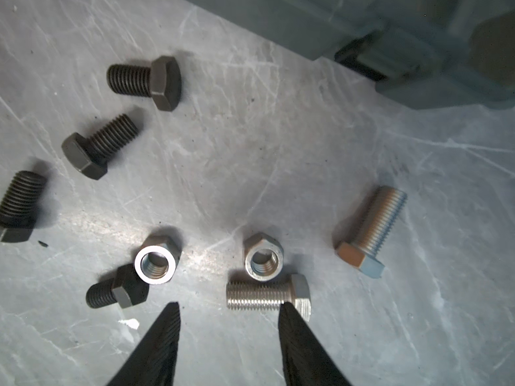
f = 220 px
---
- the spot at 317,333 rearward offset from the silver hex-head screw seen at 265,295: 3 cm.
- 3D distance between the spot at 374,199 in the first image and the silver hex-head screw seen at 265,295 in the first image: 9 cm.
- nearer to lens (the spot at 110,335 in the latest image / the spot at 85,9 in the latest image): The spot at 85,9 in the latest image.
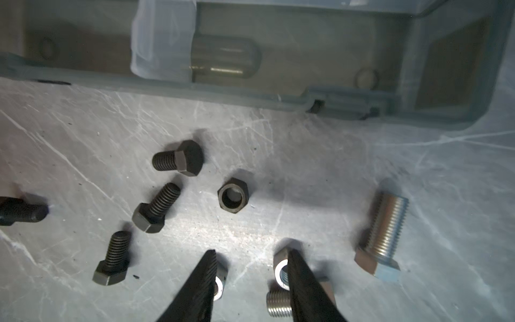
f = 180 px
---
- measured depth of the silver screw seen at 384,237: 12 cm.
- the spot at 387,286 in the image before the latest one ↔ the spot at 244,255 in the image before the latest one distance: 11 cm.
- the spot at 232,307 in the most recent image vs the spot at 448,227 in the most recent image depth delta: 3 cm.
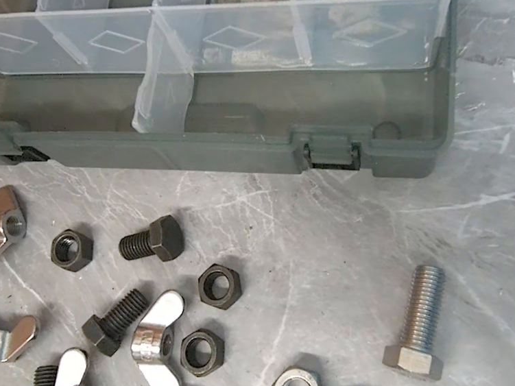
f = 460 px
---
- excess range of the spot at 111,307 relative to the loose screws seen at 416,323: 6 cm.
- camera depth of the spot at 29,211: 30 cm.
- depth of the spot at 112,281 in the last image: 27 cm.
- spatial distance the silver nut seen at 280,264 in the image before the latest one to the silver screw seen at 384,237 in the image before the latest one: 7 cm.
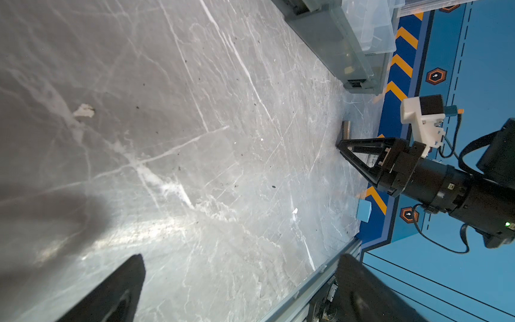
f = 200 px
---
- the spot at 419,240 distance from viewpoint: 64 cm.
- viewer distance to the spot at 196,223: 15 cm.
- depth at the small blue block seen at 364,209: 58 cm.
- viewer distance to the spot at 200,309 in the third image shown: 26 cm.
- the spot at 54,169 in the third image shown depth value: 31 cm.
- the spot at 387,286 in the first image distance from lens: 17 cm.
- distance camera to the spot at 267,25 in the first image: 11 cm.
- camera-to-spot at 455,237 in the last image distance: 60 cm.
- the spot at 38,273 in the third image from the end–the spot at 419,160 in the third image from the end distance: 34 cm.
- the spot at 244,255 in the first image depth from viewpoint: 14 cm.
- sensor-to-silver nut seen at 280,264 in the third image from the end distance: 13 cm.
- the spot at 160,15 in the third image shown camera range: 25 cm.
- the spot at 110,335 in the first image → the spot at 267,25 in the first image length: 20 cm.
